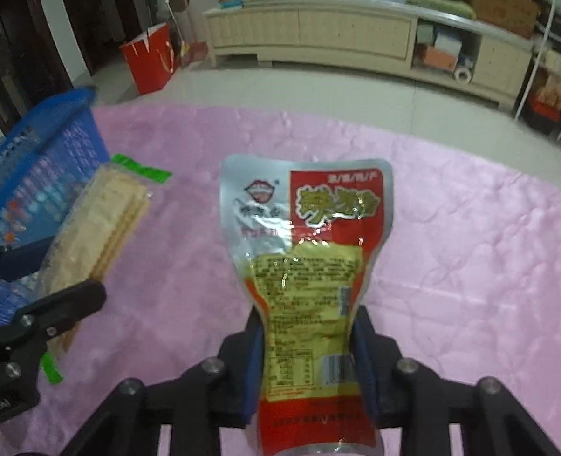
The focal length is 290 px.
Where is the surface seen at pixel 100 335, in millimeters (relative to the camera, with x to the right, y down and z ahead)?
(-158, 89, 197)

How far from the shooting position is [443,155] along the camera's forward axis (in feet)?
0.866

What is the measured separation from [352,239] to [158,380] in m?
0.169

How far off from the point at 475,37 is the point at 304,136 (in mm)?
1251

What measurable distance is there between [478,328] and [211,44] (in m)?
1.754

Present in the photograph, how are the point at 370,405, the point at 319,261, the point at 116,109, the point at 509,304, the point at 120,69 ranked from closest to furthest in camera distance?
the point at 370,405 → the point at 319,261 → the point at 509,304 → the point at 116,109 → the point at 120,69

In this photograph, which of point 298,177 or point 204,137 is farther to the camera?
point 204,137

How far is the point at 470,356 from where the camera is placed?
5.99 inches

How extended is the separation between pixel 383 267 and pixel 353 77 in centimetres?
129.5

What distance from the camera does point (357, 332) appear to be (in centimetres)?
9.6

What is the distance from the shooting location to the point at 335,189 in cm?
12.9

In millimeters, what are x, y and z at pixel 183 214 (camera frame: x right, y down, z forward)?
(-92, -14, 260)

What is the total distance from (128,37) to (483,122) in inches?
143.49

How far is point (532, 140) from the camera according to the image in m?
0.879

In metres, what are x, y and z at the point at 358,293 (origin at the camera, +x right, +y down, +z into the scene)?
(0.032, 0.027, 0.112)

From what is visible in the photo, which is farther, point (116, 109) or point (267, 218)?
point (116, 109)

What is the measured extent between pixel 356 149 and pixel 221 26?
146.9 cm

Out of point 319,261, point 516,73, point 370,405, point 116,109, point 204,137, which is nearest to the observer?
point 370,405

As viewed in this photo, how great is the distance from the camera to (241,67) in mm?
1417

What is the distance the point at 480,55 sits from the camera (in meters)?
0.873

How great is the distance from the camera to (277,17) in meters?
1.126

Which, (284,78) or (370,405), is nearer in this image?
(370,405)

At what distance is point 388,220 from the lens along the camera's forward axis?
4.75 inches
